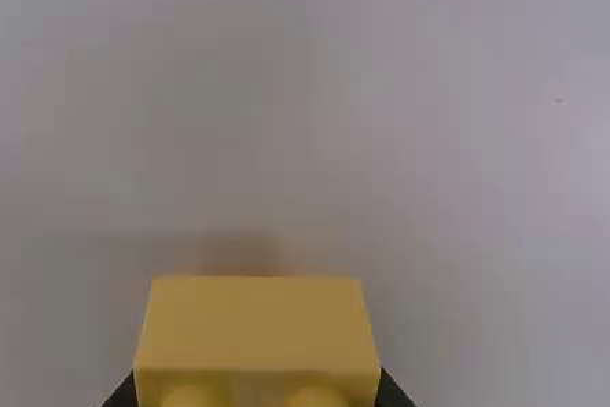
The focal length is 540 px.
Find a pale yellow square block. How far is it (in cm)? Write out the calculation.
Location: (257, 370)
Edges: (138, 399), (374, 399)
Apparent span = 374 - 138 = 236 px
Physical span ≈ 3.3 cm
Depth = focal length × physical span / apparent span = 540 × 3.3 / 236 = 7.6 cm
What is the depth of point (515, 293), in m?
0.115
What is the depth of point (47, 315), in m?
0.112
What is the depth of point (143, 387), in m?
0.071
